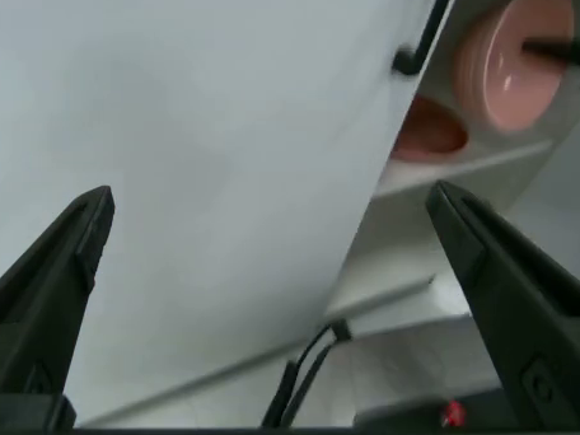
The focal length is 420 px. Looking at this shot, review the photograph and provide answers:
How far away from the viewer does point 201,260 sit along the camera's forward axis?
37.1 centimetres

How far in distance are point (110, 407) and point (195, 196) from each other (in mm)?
353

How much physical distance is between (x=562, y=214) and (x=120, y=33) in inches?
28.00

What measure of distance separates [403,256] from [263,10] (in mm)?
643

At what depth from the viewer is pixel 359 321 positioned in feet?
2.706

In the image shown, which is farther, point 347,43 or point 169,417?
point 169,417

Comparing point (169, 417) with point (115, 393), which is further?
point (169, 417)

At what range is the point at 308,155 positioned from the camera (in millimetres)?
347

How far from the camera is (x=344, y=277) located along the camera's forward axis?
74.0cm

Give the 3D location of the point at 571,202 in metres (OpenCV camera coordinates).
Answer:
(0.429, -0.022, 0.674)

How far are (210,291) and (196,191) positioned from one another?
0.486 ft

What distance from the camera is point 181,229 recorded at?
1.076 ft

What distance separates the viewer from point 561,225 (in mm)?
695

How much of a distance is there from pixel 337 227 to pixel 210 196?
0.614ft

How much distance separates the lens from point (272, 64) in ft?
0.862

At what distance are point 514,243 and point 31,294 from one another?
0.113 m

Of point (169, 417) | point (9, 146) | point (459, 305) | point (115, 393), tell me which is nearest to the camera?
point (9, 146)

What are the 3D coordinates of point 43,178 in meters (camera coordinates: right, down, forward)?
(-0.150, -0.024, 0.236)

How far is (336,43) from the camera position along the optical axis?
0.278m

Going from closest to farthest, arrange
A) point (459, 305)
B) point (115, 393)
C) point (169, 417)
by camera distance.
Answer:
point (115, 393), point (169, 417), point (459, 305)

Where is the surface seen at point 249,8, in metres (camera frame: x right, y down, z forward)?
(-0.022, -0.116, 0.229)

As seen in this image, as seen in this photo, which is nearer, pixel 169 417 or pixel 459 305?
pixel 169 417

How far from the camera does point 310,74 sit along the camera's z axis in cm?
28.5
